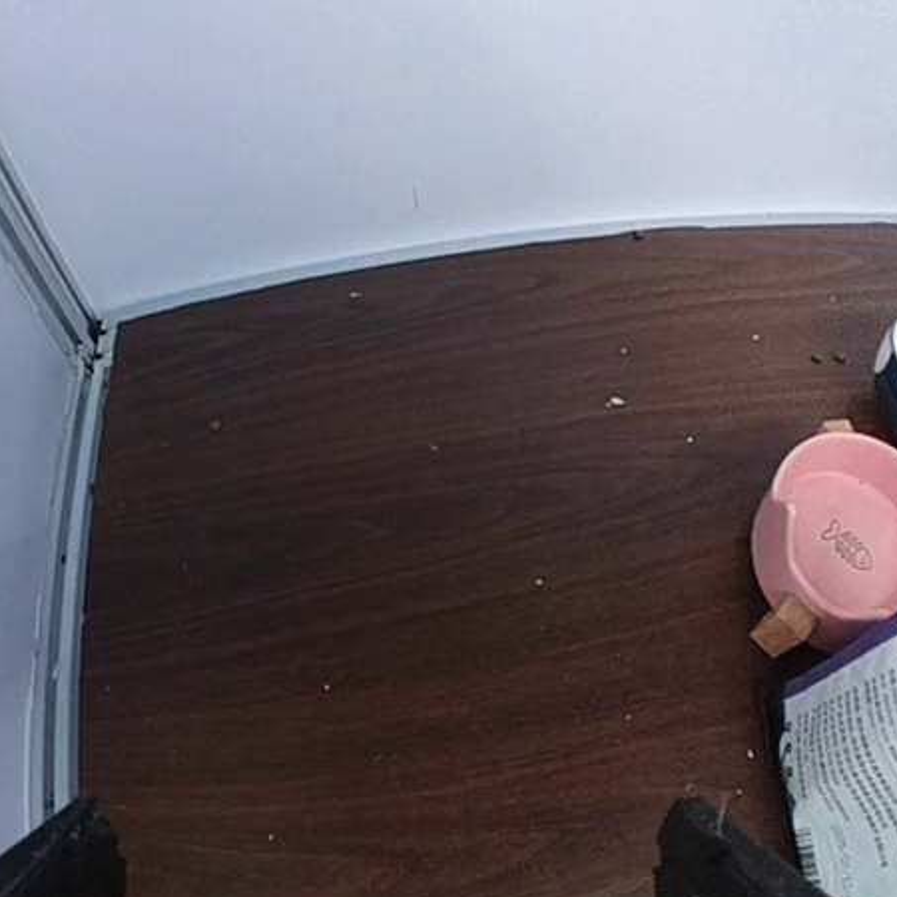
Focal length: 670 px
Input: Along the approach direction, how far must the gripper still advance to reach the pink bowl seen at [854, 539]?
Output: 22.6cm
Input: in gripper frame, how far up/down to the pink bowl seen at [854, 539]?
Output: down: 6.9cm
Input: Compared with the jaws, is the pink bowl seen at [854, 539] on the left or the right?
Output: right
